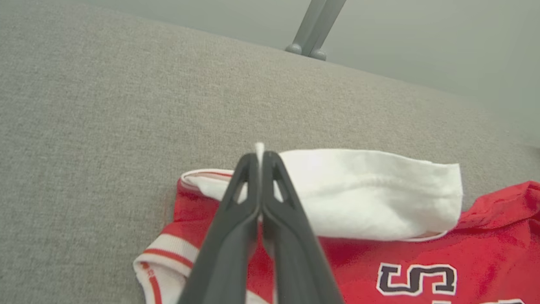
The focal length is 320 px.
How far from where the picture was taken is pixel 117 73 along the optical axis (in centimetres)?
26.0

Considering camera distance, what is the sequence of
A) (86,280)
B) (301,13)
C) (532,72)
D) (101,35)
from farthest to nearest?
(532,72) > (301,13) > (101,35) > (86,280)

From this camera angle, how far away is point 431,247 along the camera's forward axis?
24.9 cm

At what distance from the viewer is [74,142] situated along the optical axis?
7.95 inches

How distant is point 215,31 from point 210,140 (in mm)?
495

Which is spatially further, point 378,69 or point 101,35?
point 378,69

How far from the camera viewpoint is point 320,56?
760 mm

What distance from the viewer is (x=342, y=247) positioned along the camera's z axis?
0.726 ft

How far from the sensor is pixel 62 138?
20.1 centimetres

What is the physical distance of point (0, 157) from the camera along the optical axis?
0.585 ft

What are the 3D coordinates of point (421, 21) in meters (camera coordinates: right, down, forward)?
(0.346, -0.300, 0.729)

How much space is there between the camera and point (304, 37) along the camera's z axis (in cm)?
72.1

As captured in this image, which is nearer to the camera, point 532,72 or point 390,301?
point 390,301

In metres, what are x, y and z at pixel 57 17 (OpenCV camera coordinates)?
(-0.209, -0.133, 0.290)

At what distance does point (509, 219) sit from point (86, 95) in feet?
1.229

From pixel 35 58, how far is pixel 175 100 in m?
0.118

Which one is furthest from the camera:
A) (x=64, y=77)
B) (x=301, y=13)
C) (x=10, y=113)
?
(x=301, y=13)

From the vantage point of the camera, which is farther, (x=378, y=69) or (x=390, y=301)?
(x=378, y=69)

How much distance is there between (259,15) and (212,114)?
0.469 m

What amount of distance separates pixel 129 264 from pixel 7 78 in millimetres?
173

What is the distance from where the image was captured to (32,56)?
240 millimetres

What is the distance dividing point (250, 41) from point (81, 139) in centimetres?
55.3

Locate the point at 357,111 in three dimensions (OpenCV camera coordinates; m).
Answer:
(0.096, -0.045, 0.352)
